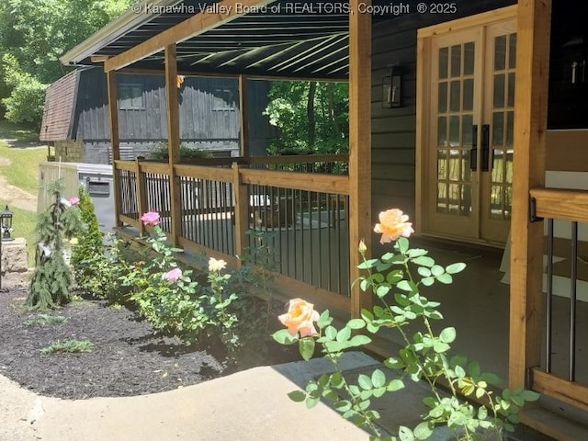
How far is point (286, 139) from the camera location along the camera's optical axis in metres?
24.8

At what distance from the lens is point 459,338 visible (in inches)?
129

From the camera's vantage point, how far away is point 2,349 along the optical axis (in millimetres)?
4820

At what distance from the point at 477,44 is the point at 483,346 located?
10.5 feet

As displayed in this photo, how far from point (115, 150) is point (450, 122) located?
173 inches

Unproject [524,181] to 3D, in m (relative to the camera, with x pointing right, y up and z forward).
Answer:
(0.87, 0.15, 2.35)

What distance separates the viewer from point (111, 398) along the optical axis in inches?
136

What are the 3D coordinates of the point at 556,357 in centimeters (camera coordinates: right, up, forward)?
(124, -65, 293)

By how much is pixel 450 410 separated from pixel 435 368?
0.19 m

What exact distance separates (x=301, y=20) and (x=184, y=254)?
2.50 metres

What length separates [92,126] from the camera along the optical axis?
24141 mm

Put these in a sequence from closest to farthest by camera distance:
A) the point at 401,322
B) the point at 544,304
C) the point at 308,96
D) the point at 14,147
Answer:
the point at 401,322, the point at 544,304, the point at 308,96, the point at 14,147

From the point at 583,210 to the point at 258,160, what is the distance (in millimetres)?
5906

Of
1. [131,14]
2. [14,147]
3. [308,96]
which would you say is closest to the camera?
[131,14]

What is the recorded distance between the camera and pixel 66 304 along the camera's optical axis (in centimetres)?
630

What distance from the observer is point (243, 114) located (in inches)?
341

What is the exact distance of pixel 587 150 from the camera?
386 cm

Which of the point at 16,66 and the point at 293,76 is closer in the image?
the point at 293,76

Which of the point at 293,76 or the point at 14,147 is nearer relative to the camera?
the point at 293,76

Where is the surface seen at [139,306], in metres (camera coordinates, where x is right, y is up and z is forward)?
(-1.45, -0.81, 5.80)

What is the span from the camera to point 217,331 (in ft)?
14.4

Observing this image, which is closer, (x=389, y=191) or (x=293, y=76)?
(x=389, y=191)

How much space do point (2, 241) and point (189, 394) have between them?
658cm
